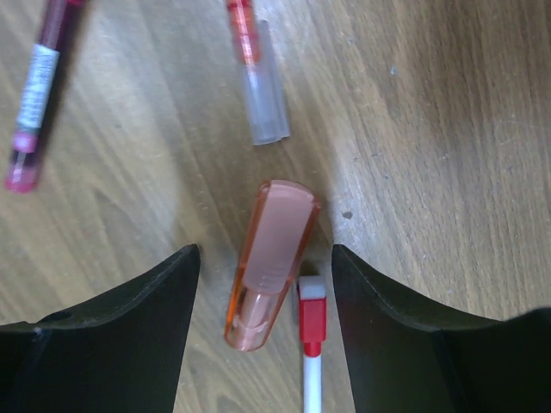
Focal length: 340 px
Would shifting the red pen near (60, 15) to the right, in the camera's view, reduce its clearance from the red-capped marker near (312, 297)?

Yes

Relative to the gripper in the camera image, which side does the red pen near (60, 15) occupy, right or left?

Left

